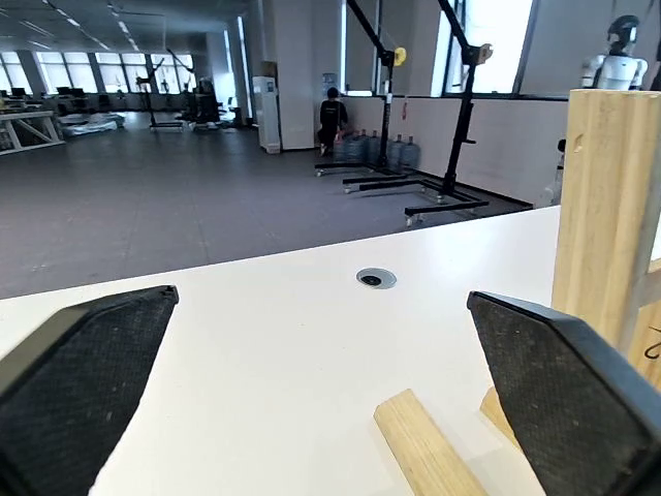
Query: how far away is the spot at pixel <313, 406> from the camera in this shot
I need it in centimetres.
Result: Approximately 26.4 cm
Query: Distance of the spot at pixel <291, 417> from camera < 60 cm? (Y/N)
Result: Y
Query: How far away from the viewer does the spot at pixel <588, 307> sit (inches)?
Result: Approximately 6.4 in
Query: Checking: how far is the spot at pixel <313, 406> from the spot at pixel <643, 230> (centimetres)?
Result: Approximately 23.9 cm
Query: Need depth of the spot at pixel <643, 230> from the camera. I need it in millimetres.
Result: Approximately 140 mm
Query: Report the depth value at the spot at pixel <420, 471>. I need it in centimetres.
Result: Approximately 19.9 cm
